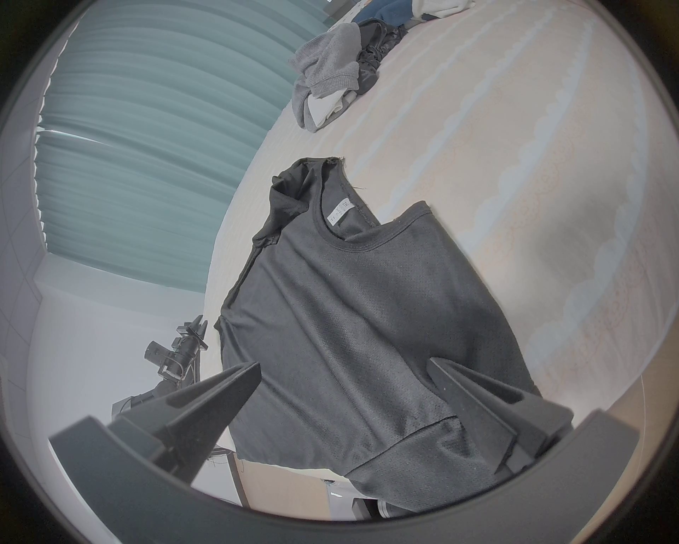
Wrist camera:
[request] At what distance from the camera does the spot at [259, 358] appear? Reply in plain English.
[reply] About 10.3 inches from the camera.
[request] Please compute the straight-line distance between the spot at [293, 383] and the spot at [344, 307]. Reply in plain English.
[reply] That's roughly 4.5 inches.
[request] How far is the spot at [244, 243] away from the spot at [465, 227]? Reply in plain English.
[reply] About 20.7 inches, straight-line.
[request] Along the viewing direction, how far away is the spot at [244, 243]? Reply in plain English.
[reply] Around 19.2 inches.
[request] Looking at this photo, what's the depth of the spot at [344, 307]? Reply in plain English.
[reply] 6.2 inches from the camera.
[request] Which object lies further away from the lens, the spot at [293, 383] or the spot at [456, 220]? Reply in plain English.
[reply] Looks like the spot at [293, 383].
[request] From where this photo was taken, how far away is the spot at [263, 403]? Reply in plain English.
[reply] I'd say 8.8 inches.
